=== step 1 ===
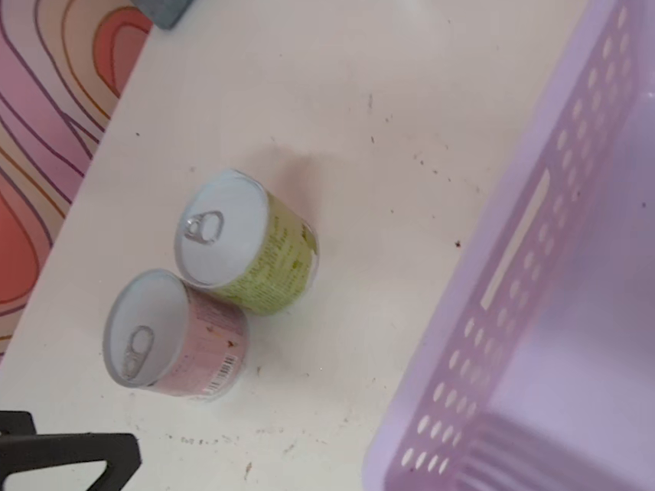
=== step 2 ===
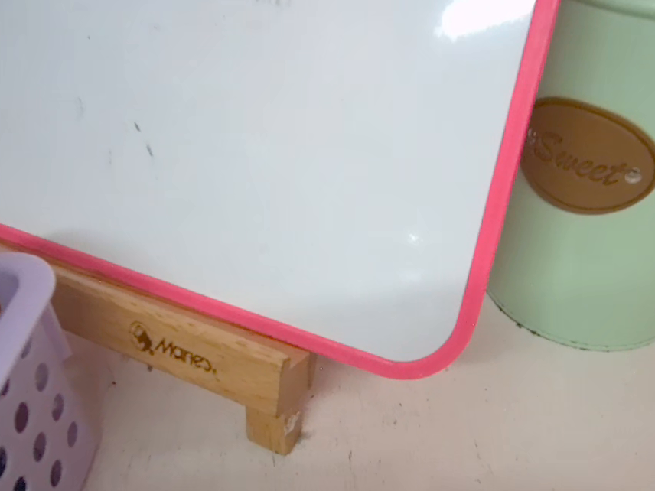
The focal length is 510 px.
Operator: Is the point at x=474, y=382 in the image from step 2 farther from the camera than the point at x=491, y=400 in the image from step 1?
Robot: no
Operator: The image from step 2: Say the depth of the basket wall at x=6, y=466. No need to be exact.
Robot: ~6 inches
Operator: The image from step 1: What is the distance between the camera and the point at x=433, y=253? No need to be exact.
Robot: ~13 inches
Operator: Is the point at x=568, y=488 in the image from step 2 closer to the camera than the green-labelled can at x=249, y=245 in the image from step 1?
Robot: yes
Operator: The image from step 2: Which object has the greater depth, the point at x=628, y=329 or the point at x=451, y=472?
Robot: the point at x=628, y=329
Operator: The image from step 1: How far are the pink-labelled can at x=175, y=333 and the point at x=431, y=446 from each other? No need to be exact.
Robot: ~7 inches
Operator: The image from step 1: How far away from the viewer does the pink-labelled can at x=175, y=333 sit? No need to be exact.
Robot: ~13 inches
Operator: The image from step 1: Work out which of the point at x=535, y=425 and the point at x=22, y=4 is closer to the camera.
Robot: the point at x=535, y=425
